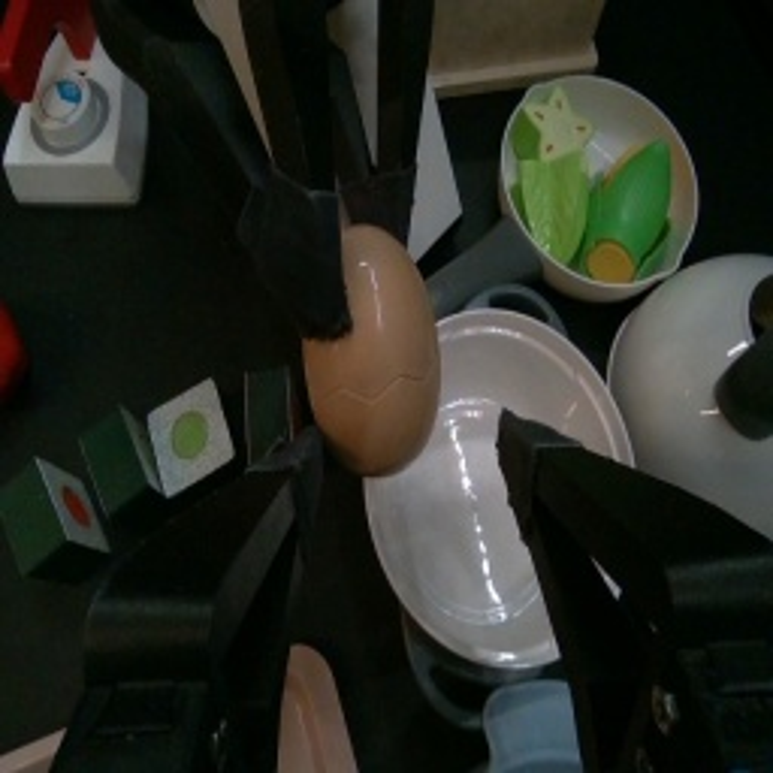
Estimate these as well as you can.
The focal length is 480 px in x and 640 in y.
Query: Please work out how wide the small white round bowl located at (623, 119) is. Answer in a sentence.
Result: A grasp on the small white round bowl located at (623, 119) requires a jaw opening of about 11.2cm.
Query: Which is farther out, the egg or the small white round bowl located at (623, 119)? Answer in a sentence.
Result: Comparing the small white round bowl located at (623, 119) and the egg, the more distant object is the small white round bowl.
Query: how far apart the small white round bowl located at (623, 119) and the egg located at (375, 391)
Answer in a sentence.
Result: The small white round bowl located at (623, 119) and the egg located at (375, 391) are 25.5cm apart.
